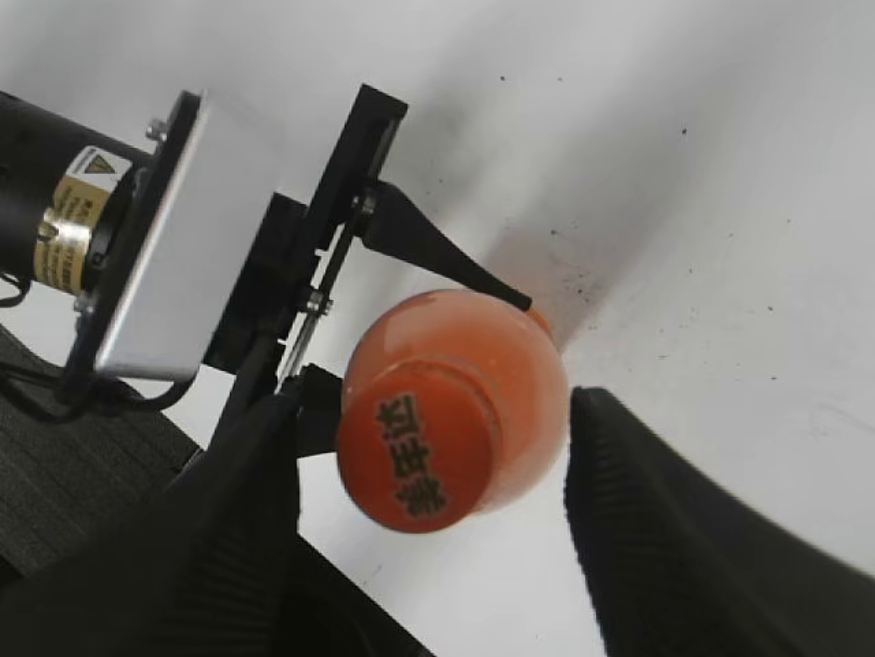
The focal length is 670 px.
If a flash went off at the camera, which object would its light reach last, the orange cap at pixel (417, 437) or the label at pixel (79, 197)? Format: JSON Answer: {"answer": "the label"}
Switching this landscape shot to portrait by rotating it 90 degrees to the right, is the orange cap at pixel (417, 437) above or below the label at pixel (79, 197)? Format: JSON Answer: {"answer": "below"}
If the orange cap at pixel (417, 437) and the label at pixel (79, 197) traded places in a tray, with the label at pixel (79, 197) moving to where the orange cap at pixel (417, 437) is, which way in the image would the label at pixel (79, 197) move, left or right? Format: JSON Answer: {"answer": "right"}
